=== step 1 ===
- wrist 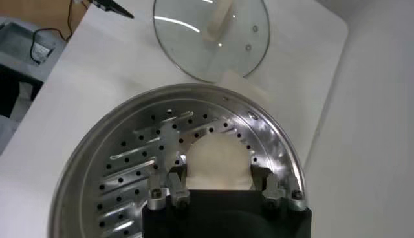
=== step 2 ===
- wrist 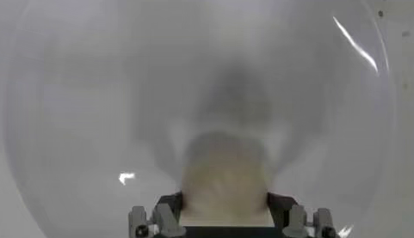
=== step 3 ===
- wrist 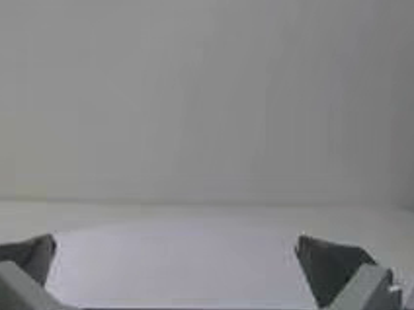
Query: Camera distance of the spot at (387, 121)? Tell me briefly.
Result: Estimated at 29.4 inches.
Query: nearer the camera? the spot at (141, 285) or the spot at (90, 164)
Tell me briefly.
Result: The nearer one is the spot at (141, 285).
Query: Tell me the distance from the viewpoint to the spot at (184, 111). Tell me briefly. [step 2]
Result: Maybe 9.4 inches.
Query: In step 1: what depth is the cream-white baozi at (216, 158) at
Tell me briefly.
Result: Looks like 8.9 inches.
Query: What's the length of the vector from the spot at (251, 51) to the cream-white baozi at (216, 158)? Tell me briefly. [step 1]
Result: Around 14.1 inches.
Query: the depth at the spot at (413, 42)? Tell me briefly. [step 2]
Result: It's about 10.3 inches away.
